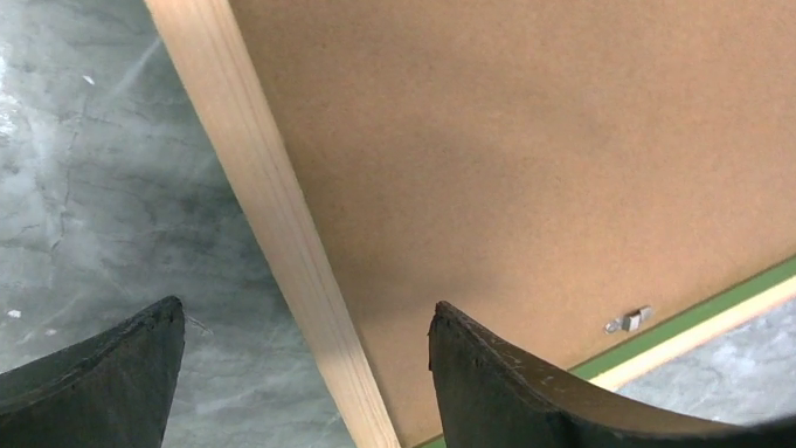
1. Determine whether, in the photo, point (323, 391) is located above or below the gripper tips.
below
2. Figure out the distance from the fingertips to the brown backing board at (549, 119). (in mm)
89
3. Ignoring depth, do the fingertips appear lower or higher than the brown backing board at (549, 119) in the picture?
lower
